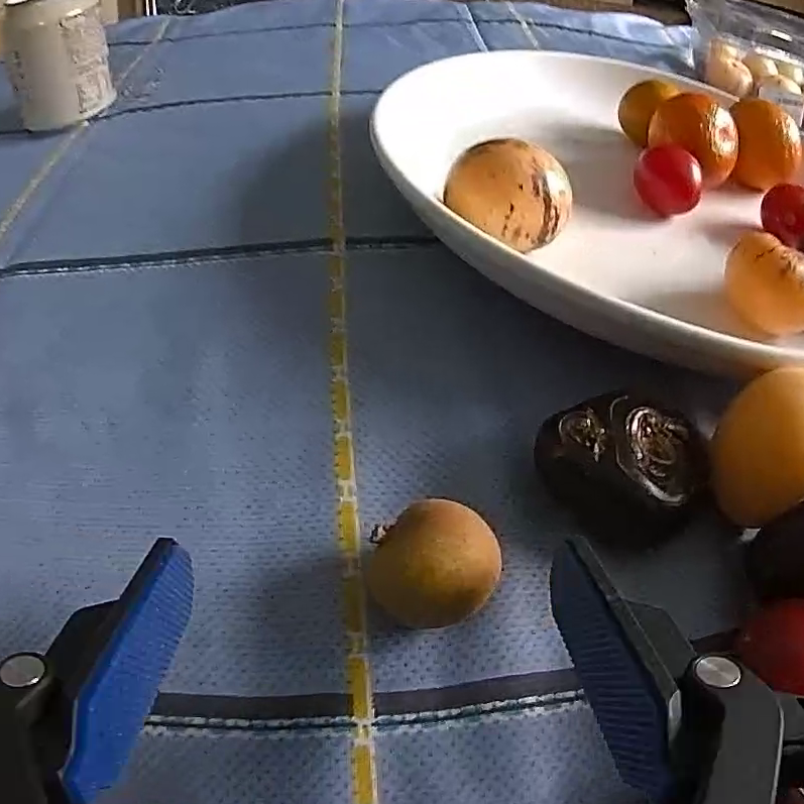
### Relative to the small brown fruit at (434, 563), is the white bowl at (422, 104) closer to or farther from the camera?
farther

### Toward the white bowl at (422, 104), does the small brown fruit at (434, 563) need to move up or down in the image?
up

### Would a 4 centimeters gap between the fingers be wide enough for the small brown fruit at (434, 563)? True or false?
true

